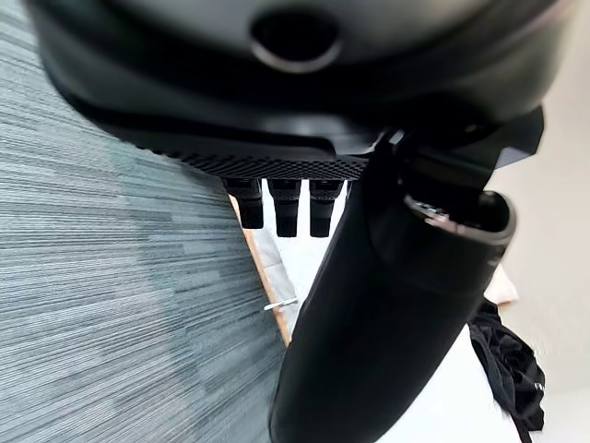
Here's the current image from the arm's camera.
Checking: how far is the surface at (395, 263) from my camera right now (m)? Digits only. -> 0.054
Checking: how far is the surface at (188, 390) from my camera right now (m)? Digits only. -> 0.684
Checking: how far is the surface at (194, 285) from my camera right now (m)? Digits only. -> 0.836
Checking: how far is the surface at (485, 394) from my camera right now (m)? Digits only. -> 0.457
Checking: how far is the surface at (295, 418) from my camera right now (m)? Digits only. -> 0.074
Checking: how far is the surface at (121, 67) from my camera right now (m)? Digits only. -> 0.046
